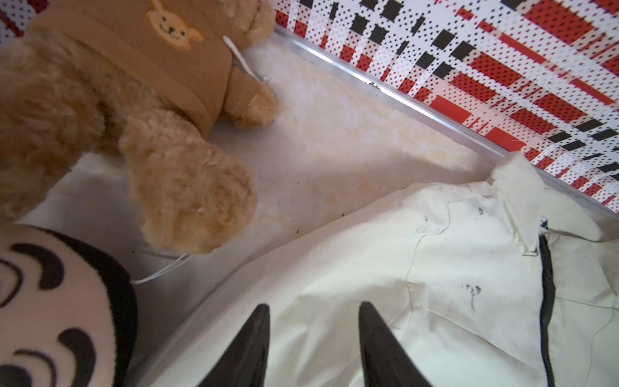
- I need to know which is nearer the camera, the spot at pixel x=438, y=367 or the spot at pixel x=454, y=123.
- The spot at pixel x=438, y=367.
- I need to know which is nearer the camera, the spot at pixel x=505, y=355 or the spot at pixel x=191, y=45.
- The spot at pixel x=191, y=45.
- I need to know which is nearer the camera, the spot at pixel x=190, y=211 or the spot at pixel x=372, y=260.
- The spot at pixel x=190, y=211.
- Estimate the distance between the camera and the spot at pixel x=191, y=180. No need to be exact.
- 12 cm.
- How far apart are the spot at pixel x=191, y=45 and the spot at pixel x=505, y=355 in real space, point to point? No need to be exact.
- 40 cm.
